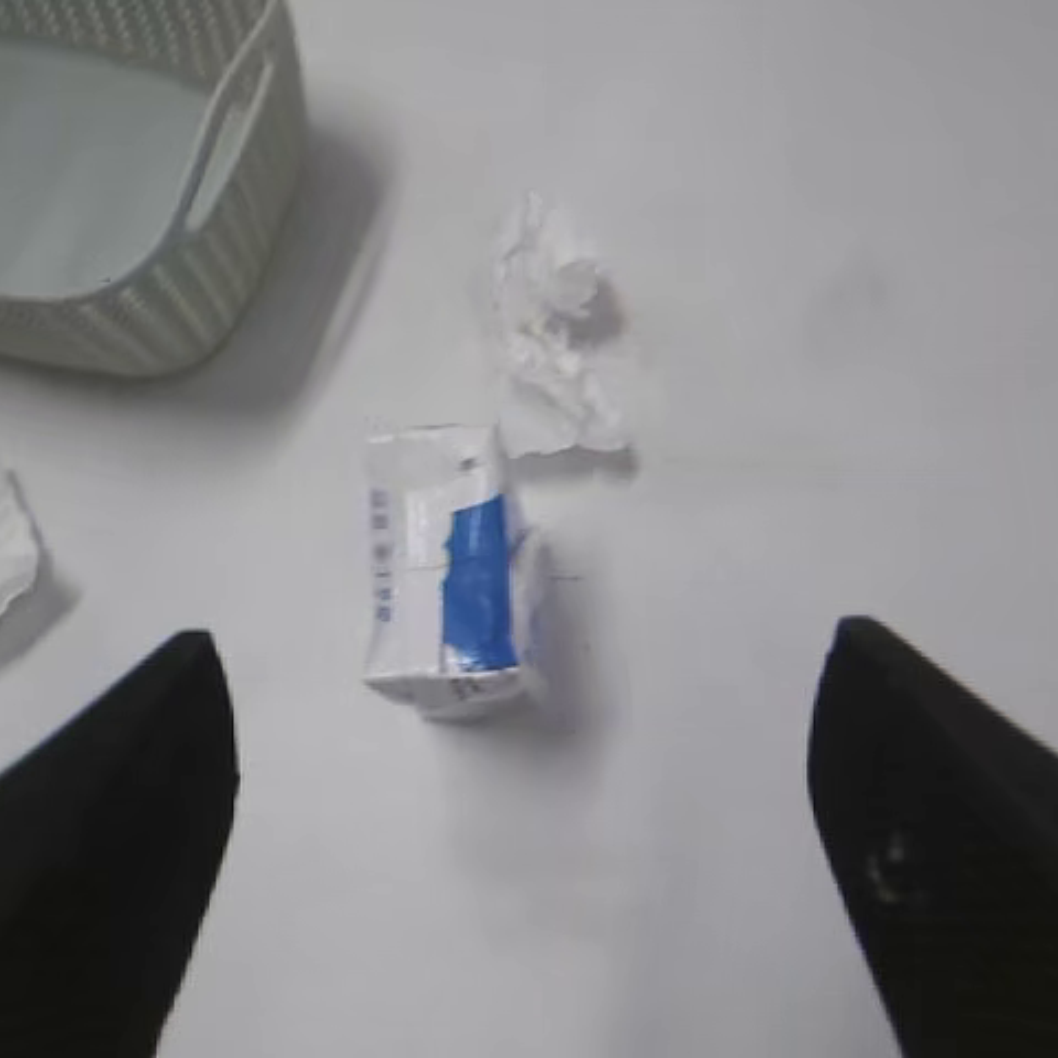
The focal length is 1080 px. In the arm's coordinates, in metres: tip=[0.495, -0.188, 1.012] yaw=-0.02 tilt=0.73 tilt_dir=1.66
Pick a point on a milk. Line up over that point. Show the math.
Milk: at (448, 576)
Where the gripper would land: (583, 782)
Error right in the image ≈ -0.027 m
Error up in the image ≈ 0.042 m
Image right, in the arm's axes = (cos(yaw), sin(yaw)) = (cos(-0.02), sin(-0.02)) = (1.000, -0.020)
Image up, in the arm's axes = (-sin(yaw), cos(yaw)) = (0.020, 1.000)
Move = error right × image right + error up × image up = -0.027 × (1.000, -0.020) + 0.042 × (0.020, 1.000) = (-0.026, 0.043) m
Goal = tip + move = (0.495, -0.188) + (-0.026, 0.043) = (0.469, -0.145) m
Distance to move = √((-0.026)² + 0.043²) = 0.050 m
Lined up before moving (within 0.02 m)? 0.050 ≥ 0.02, so no
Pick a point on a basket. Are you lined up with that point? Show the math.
Basket: at (159, 311)
Where the gripper would land: (583, 782)
Error right in the image ≈ -0.120 m
Error up in the image ≈ 0.134 m
Image right, in the arm's axes = (cos(yaw), sin(yaw)) = (cos(-0.02), sin(-0.02)) = (1.000, -0.020)
Image up, in the arm's axes = (-sin(yaw), cos(yaw)) = (0.020, 1.000)
Move = error right × image right + error up × image up = -0.120 × (1.000, -0.020) + 0.134 × (0.020, 1.000) = (-0.117, 0.136) m
Goal = tip + move = (0.495, -0.188) + (-0.117, 0.136) = (0.378, -0.052) m
Distance to move = √((-0.117)² + 0.136²) = 0.179 m
Lined up (within 0.02 m)? 0.179 ≥ 0.02, so no
